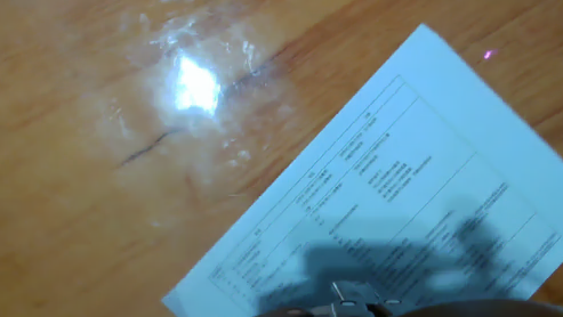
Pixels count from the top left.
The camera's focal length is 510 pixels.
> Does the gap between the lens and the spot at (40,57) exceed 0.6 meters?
No
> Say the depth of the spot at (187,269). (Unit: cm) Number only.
40
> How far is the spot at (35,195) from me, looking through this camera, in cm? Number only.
39
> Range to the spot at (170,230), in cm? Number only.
40
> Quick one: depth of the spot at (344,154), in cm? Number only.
41
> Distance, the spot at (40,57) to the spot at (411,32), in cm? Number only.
28
